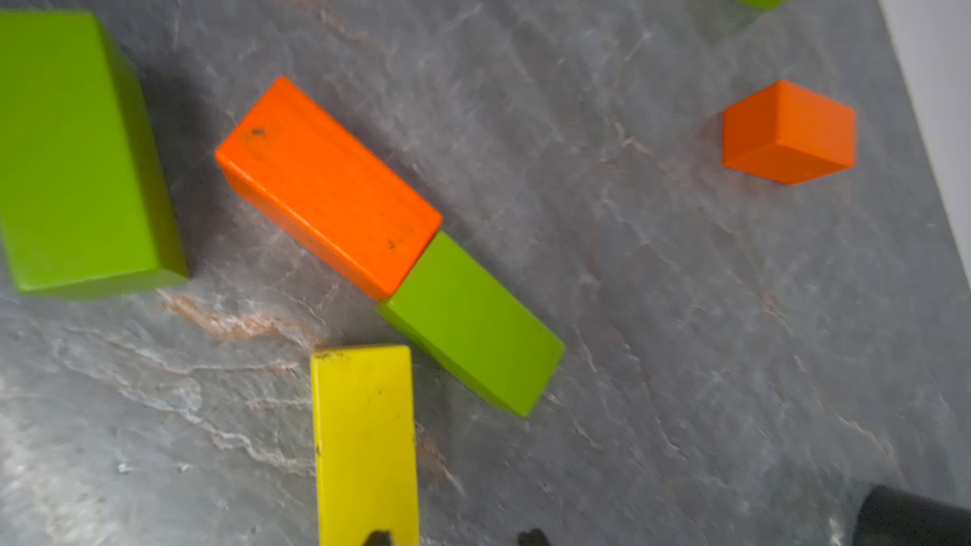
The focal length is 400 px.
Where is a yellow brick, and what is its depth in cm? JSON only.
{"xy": [365, 452], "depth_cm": 12.0}
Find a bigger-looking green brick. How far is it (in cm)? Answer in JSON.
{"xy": [59, 147], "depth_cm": 9.6}
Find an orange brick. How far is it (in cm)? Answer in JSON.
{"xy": [327, 184], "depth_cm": 11.8}
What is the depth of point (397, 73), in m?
0.157
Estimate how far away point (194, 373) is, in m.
0.130
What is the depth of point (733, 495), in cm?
21.8
